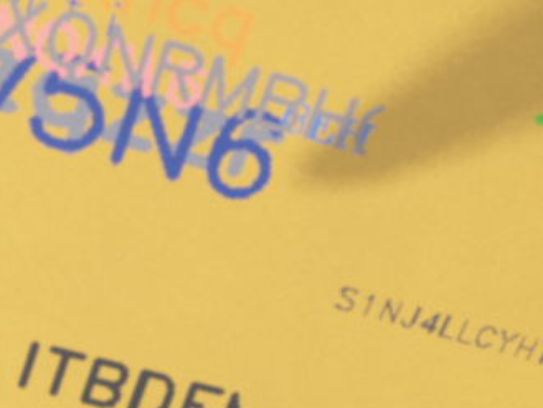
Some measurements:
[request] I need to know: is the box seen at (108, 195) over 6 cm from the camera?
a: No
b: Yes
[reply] b
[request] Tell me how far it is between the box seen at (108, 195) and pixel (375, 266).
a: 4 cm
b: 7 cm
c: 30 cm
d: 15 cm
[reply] a
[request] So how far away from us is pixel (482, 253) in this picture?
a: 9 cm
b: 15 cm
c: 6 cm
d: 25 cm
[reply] b
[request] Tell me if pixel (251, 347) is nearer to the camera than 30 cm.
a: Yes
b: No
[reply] a
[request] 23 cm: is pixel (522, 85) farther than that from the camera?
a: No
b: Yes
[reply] a
